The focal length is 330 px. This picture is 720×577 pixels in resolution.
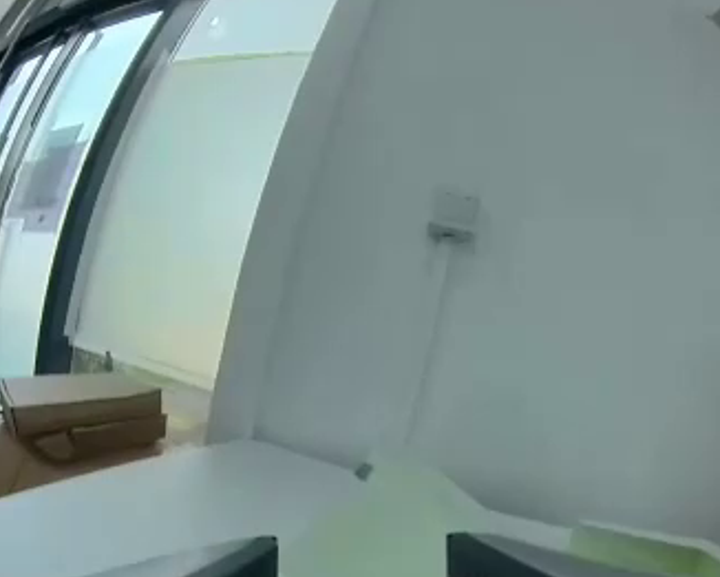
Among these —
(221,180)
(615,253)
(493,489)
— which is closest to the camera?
(493,489)

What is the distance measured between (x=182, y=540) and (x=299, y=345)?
406mm

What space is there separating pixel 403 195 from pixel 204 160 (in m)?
0.836

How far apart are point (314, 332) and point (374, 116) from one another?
1.569ft

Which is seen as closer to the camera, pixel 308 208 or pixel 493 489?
pixel 493 489

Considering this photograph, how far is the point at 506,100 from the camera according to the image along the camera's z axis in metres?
0.685

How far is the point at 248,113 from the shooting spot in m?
1.147

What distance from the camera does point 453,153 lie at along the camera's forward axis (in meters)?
0.670

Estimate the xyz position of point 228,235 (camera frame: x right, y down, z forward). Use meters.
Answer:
(-0.416, -0.179, 1.045)

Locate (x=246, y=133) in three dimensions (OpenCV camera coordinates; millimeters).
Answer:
(-386, -549, 1125)

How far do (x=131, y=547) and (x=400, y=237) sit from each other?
2.009 feet

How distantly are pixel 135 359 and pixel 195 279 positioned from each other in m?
0.366

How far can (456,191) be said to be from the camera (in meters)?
0.652

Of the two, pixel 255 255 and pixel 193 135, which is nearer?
pixel 255 255

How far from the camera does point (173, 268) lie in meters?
1.060

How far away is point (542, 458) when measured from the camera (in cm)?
51.5

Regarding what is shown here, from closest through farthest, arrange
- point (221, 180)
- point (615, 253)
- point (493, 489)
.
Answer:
point (493, 489), point (615, 253), point (221, 180)

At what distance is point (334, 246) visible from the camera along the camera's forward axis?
653 mm

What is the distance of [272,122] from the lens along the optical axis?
43.86 inches

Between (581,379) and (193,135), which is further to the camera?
(193,135)

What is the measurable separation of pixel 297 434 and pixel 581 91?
3.216 ft

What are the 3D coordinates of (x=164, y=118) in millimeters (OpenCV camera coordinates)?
(-775, -724, 1232)

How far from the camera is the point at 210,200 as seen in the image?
108.8 cm
